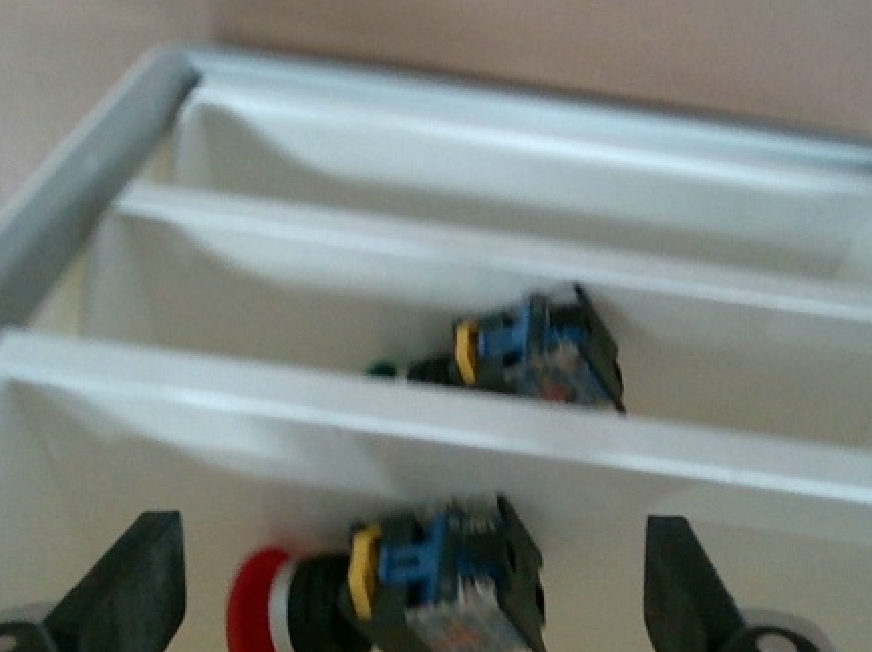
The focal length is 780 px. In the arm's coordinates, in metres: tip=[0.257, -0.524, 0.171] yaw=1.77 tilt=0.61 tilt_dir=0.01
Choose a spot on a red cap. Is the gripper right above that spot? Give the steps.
Red cap: at (264, 650)
Where the gripper would land: (433, 462)
Error right in the picture ~ -0.042 m
Error up in the picture ~ -0.051 m
Picture right, in the arm's axes = (cos(yaw), sin(yaw)) = (cos(1.77), sin(1.77)) = (-0.198, 0.980)
Picture up, in the arm's axes = (-sin(yaw), cos(yaw)) = (-0.980, -0.198)
Move = error right * picture right + error up * picture up = -0.042 * (-0.198, 0.980) + (-0.051) * (-0.980, -0.198) = (0.058, -0.031) m
New position = tip + move = (0.257, -0.524) + (0.058, -0.031) = (0.315, -0.555) m
Distance to move = sqrt(0.058**2 + (-0.031)**2) = 0.066 m
Lined up (within 0.02 m)? 0.066 >= 0.02, so no
